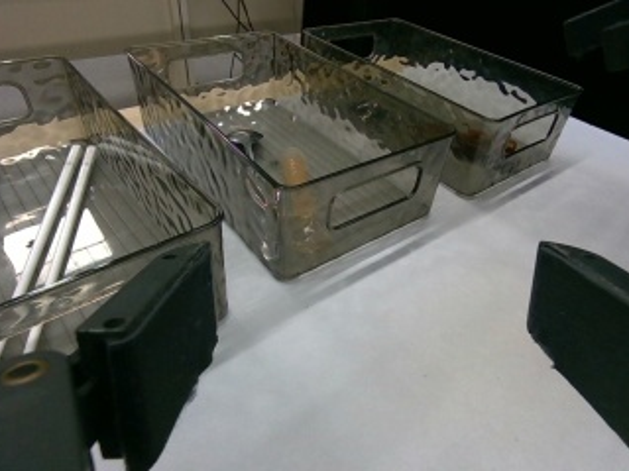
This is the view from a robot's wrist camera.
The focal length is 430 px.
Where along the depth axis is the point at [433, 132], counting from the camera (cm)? 32.1
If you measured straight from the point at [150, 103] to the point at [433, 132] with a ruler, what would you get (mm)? 243
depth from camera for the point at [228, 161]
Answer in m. 0.281
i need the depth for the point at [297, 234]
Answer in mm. 263
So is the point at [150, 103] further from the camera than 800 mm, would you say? nope
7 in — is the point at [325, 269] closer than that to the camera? nope
